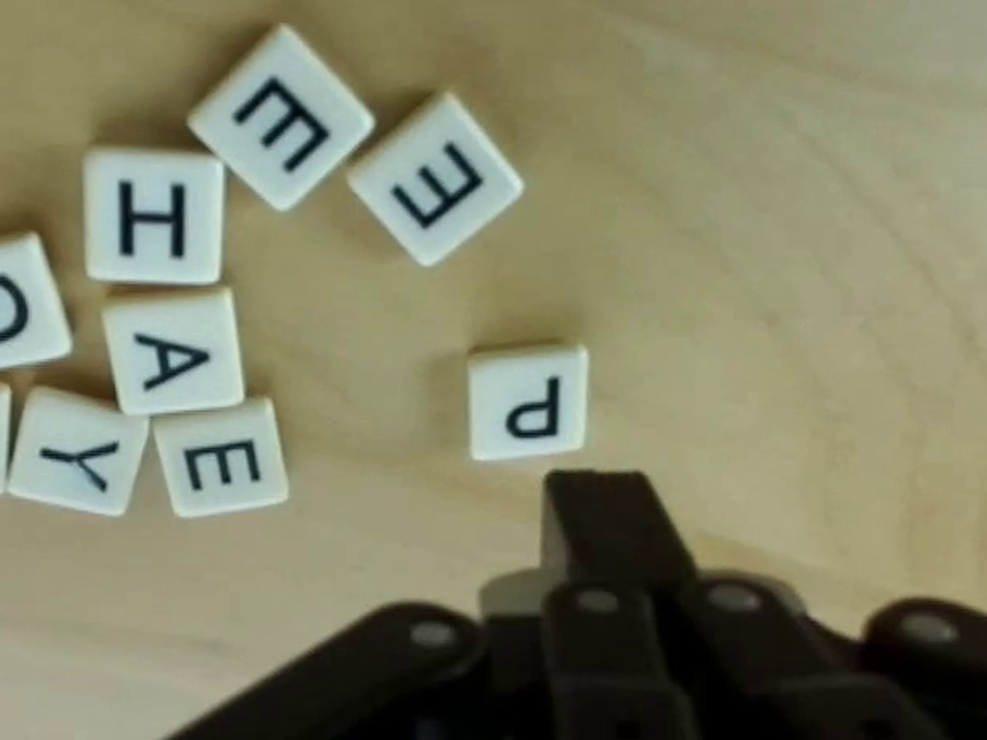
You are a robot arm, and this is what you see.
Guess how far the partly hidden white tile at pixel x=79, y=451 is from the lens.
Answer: 0.183 metres
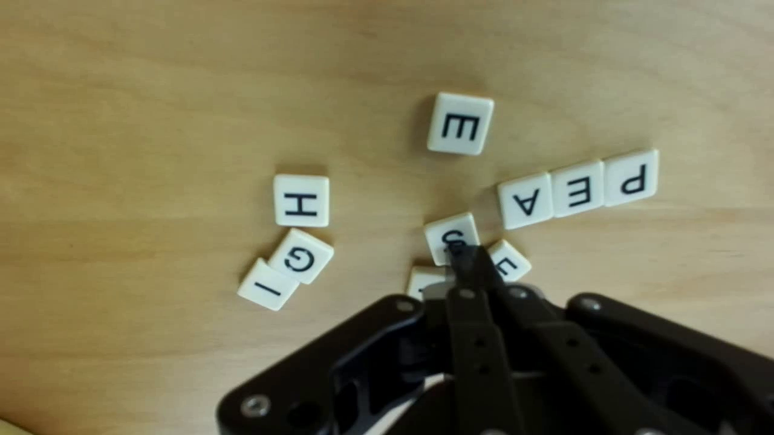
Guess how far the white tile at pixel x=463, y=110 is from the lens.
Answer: 0.142 metres
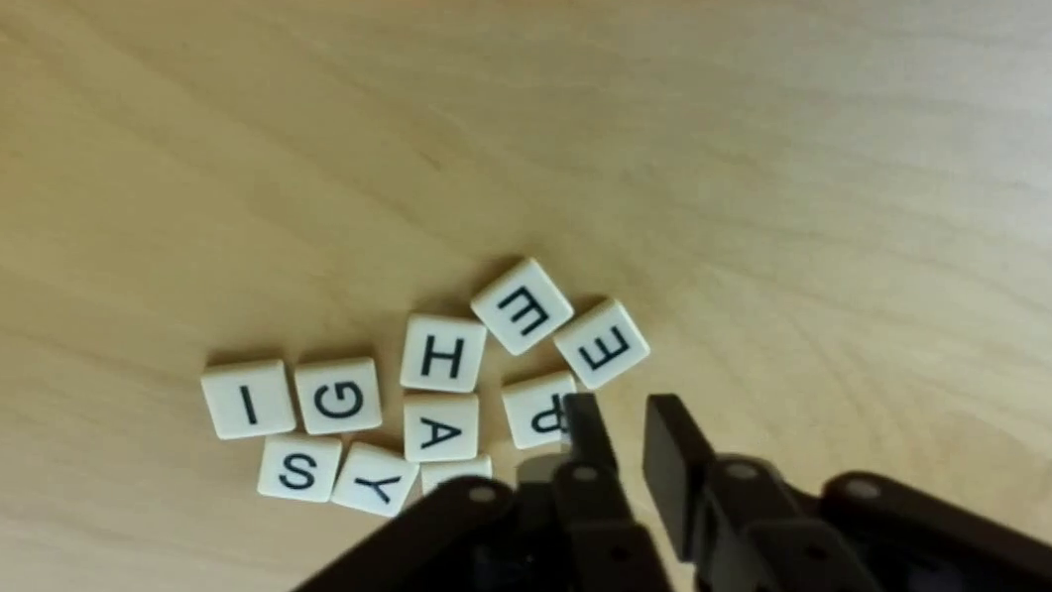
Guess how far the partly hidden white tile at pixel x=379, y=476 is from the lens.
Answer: 0.190 metres
